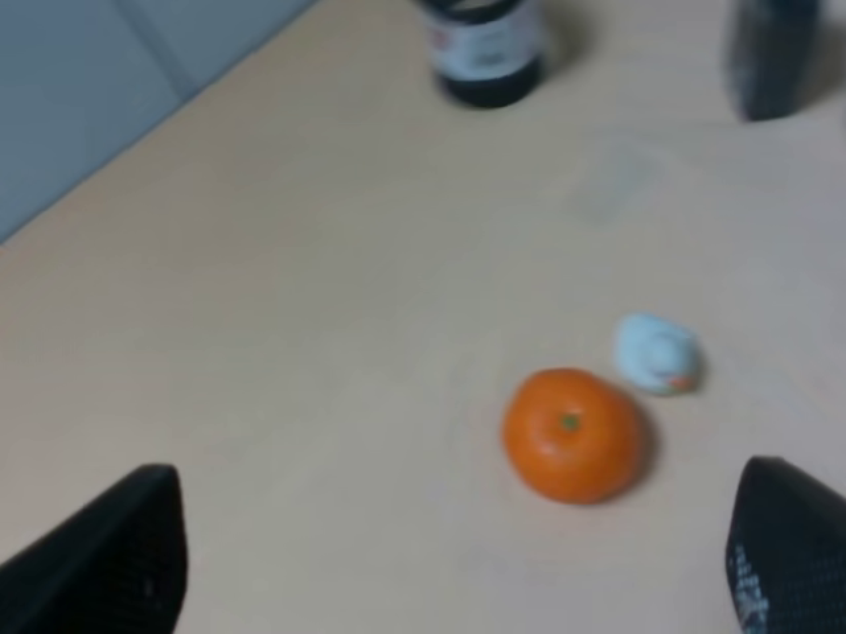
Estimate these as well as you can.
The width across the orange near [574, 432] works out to 80 mm.
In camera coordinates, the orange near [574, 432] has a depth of 429 mm.
